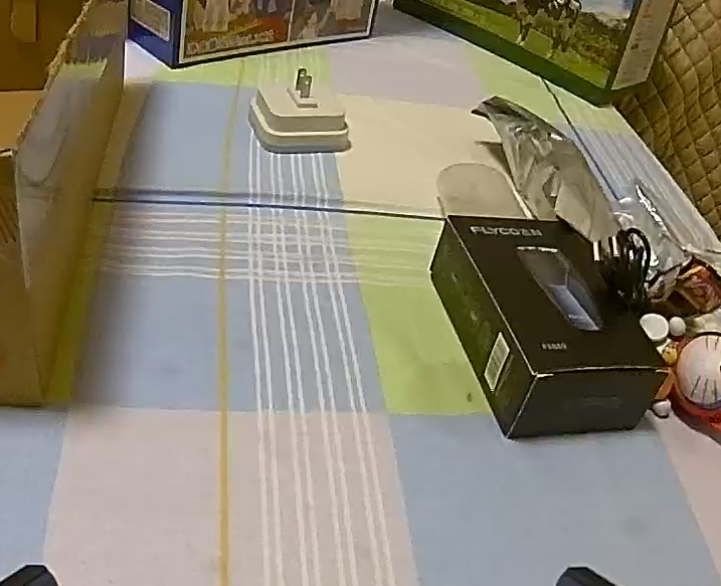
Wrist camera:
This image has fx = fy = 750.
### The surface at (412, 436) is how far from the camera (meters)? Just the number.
0.339

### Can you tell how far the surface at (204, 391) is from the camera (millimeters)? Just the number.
339

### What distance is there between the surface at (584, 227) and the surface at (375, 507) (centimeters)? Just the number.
23.3

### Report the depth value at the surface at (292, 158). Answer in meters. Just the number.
0.520

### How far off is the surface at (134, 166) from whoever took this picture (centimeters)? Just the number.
48.1

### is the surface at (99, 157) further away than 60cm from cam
No

